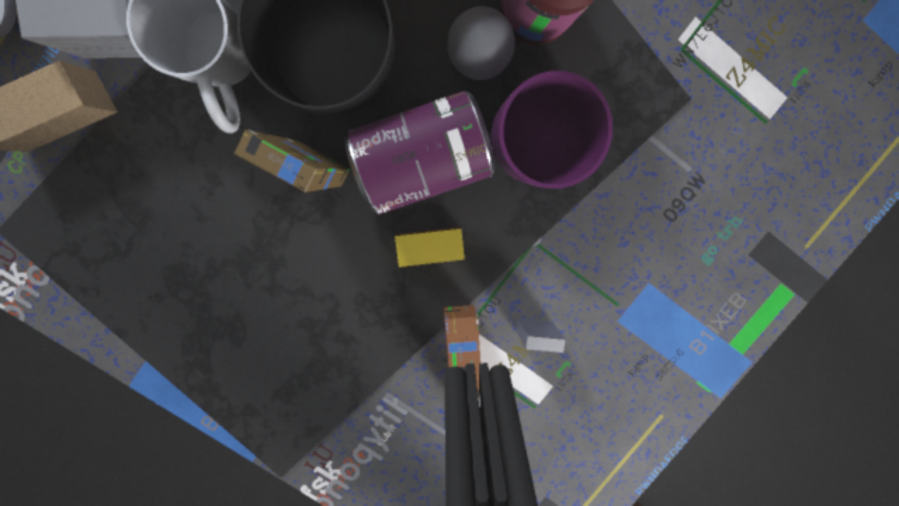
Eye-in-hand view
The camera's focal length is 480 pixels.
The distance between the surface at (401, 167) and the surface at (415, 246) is 93 mm.
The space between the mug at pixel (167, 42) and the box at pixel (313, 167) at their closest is 40 mm.
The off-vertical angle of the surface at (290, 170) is 90°.
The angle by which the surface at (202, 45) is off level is 0°.
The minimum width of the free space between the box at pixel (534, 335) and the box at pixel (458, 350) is 40 mm.
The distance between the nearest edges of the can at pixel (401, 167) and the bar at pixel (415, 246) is 29 mm.
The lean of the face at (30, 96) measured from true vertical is 90°.
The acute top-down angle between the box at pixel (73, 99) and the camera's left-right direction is 23°.
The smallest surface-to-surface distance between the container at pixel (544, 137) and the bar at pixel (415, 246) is 66 mm.
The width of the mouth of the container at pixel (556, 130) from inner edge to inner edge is 84 mm.
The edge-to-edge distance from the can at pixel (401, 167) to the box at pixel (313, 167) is 12 mm.
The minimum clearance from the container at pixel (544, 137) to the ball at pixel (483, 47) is 20 mm.
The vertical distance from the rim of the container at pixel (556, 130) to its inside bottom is 64 mm.
